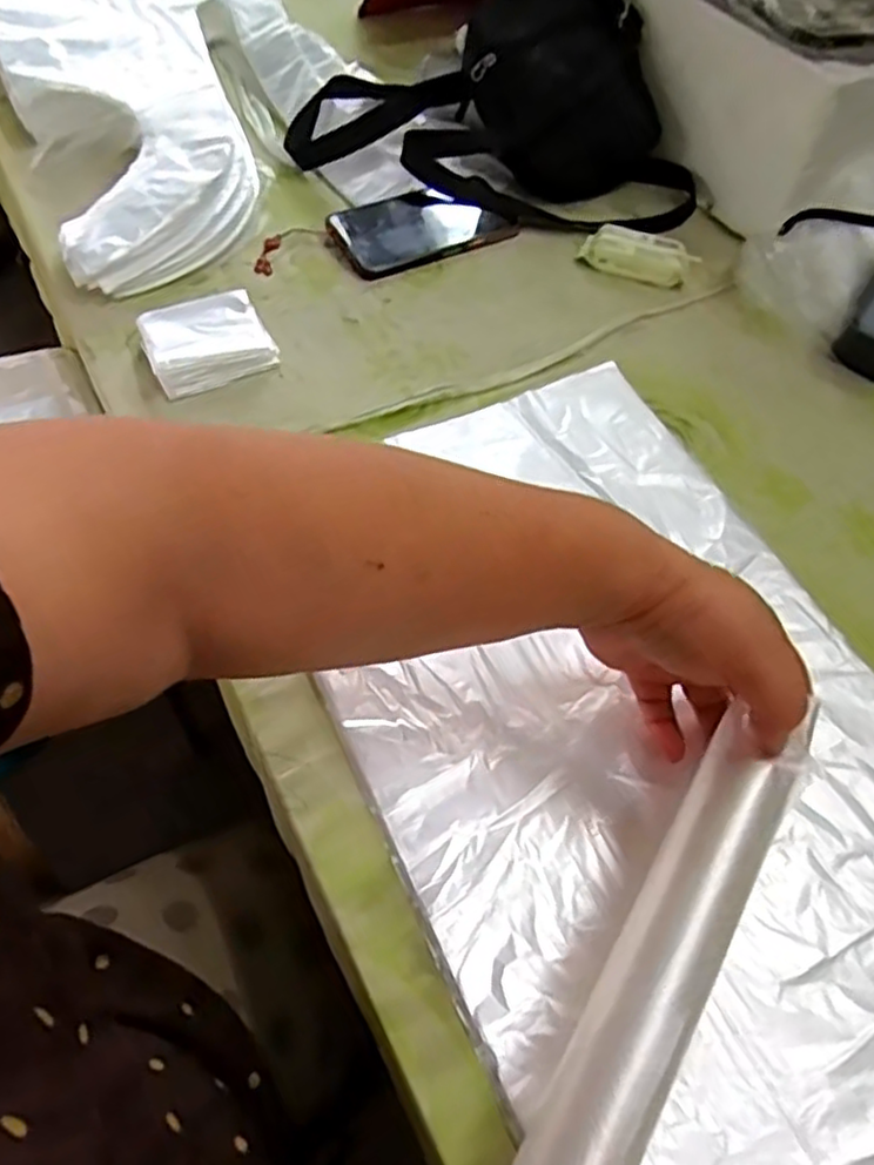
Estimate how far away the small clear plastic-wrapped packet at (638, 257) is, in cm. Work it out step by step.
Edges: (584, 242), (690, 269)
Physical size parallel to the image plane ≈ 9.6 cm
Size in pixels = sqrt((690 - 584)^2 + (269 - 242)^2) = 109 px
Focal length ≈ 780 px
Depth = focal length * physical size / size in pixels = 780 * 9.6 / 109 = 68.7 cm
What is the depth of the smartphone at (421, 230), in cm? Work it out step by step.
Edges: (346, 261), (498, 216)
Physical size parallel to the image plane ≈ 14.0 cm
Size in pixels = sqrt((498 - 346)^2 + (261 - 216)^2) = 159 px
Depth = focal length * physical size / size in pixels = 780 * 14.0 / 159 = 68.7 cm
